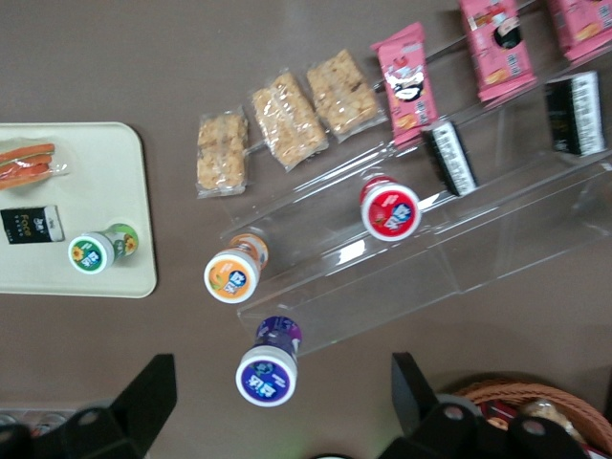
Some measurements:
[request] So how far away from us is the small black packet at pixel (31, 225) in this picture? Measure in cm. Answer in a sentence.
[reply] That's 53.7 cm.
[request] Now find how far the spot at (222, 187) is from the spot at (260, 166). Measure in cm. Answer in a sentence.
[reply] It's about 7.2 cm.
[request] Can you tell how far the cream-beige rectangular tray is from the camera? Measure in cm. Answer in a sentence.
[reply] I'd say 53.6 cm.
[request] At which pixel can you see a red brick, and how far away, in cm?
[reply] There isn't a red brick in this view.
[request] Give the depth of the spot at (117, 171) relative to the camera. Measure in cm. Tell me briefly.
[reply] Roughly 53.6 cm.
